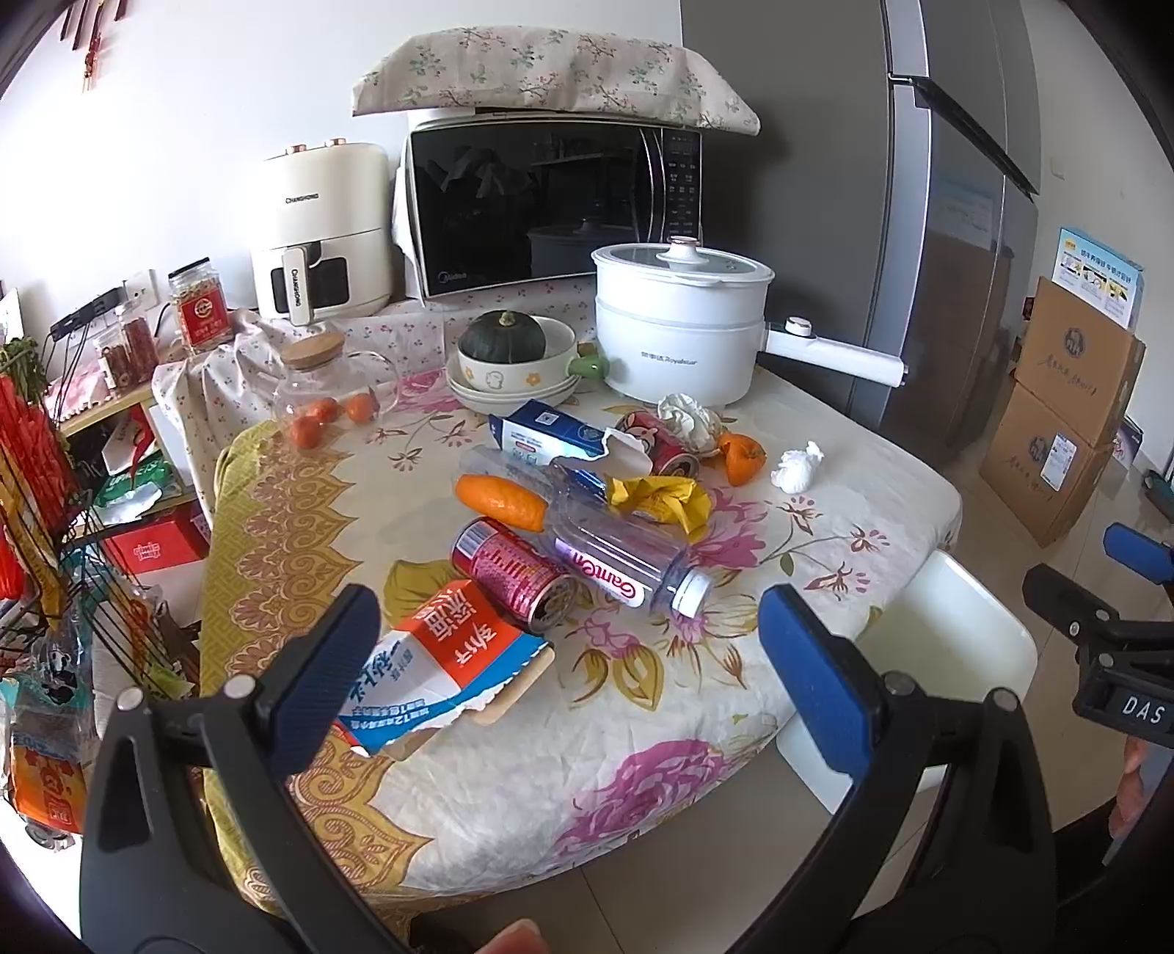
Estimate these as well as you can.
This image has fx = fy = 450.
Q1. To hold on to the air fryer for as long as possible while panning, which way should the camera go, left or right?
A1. left

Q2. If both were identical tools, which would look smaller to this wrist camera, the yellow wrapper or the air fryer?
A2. the air fryer

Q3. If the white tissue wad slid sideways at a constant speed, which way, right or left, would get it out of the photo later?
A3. left

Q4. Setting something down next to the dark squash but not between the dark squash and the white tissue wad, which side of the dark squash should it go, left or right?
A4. left

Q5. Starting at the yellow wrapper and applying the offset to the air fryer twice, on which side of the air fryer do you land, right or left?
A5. left

